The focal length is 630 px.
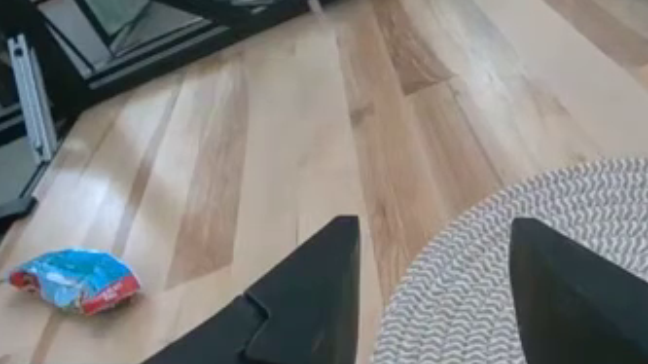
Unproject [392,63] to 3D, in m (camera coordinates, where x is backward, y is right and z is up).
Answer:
(-0.514, 0.057, 0.098)

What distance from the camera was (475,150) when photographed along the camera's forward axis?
14.44 inches

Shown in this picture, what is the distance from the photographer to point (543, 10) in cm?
47.0

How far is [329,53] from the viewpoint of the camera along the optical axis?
0.586 metres

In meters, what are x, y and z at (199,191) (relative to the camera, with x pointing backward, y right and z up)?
(-0.478, -0.090, -0.006)

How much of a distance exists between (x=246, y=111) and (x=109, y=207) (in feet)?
0.447

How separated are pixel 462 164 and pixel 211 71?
397 mm

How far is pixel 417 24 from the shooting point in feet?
1.822

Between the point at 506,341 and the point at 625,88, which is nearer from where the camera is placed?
the point at 506,341

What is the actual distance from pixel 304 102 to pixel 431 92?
12.3 cm

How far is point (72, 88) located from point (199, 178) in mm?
343

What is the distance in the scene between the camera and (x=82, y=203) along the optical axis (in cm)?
55.0

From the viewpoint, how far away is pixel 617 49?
1.263 ft

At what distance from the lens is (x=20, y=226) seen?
1.864 ft

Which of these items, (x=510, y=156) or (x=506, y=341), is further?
(x=510, y=156)

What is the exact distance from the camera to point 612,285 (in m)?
0.077

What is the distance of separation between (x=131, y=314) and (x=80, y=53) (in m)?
0.496

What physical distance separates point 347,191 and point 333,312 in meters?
0.317

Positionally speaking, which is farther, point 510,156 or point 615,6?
point 615,6

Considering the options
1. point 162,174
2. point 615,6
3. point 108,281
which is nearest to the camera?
point 108,281

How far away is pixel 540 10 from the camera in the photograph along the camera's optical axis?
0.473 meters

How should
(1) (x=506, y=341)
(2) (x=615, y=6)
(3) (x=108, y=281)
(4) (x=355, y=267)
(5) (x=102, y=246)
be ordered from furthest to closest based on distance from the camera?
(5) (x=102, y=246), (2) (x=615, y=6), (3) (x=108, y=281), (1) (x=506, y=341), (4) (x=355, y=267)

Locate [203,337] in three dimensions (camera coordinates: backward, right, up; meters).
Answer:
(-0.067, -0.012, -0.016)
